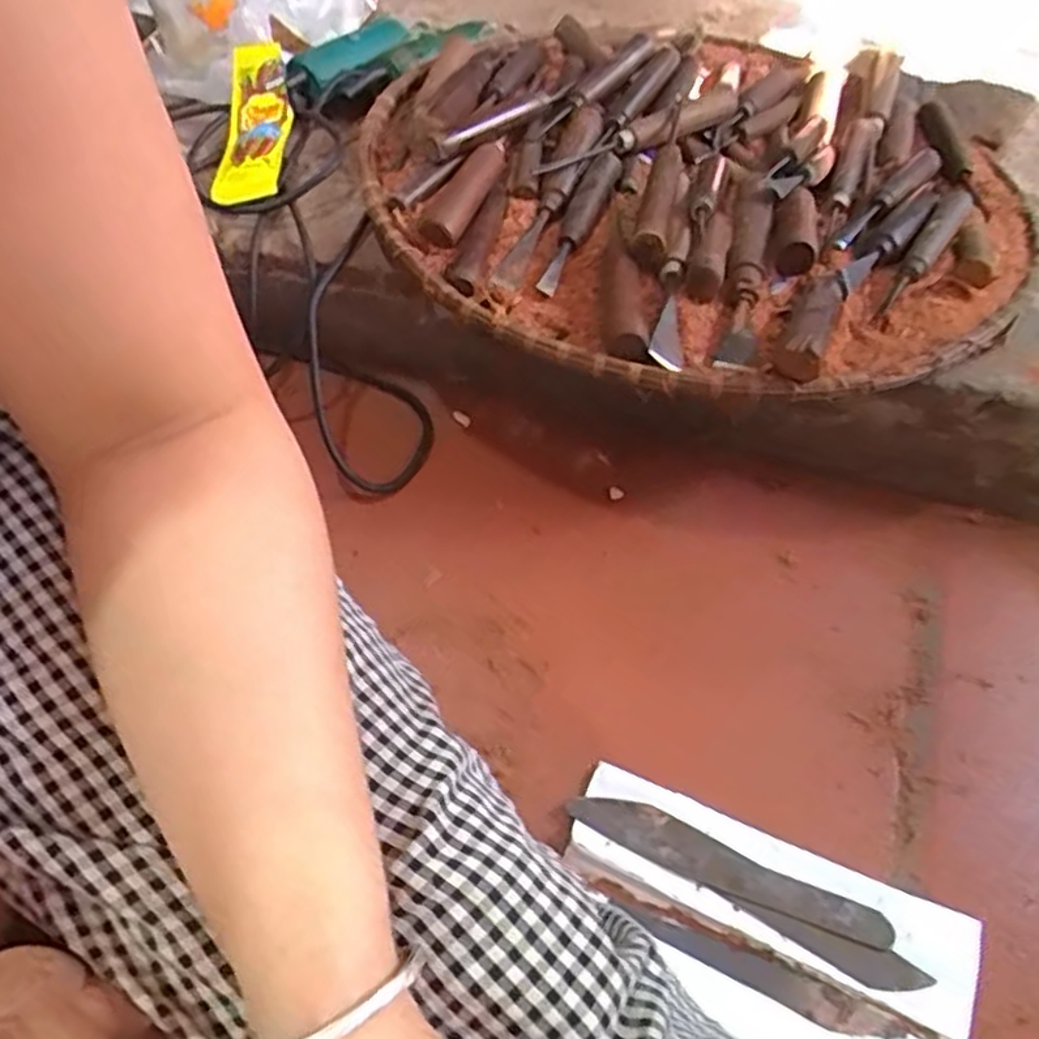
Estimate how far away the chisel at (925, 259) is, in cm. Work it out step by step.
Edge pixels: (966, 189), (878, 317)
True size ≈ 11.4 cm
Size in pixels = √((966 − 878)² + (317 − 189)²) = 155 px
Focal length ≈ 780 px
Depth = focal length × true size ÷ size in pixels = 780 × 11.4 ÷ 155 = 57.4 cm
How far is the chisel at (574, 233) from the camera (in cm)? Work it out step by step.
Edge pixels: (613, 152), (540, 294)
True size ≈ 11.4 cm
Size in pixels = √((613 − 540)² + (294 − 152)²) = 160 px
Depth = focal length × true size ÷ size in pixels = 780 × 11.4 ÷ 160 = 55.6 cm
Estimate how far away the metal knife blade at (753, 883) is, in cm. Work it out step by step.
Edge pixels: (573, 800), (891, 949)
True size ≈ 18.8 cm
Size in pixels = √((891 − 573)² + (949 − 800)²) = 351 px
Depth = focal length × true size ÷ size in pixels = 780 × 18.8 ÷ 351 = 41.8 cm
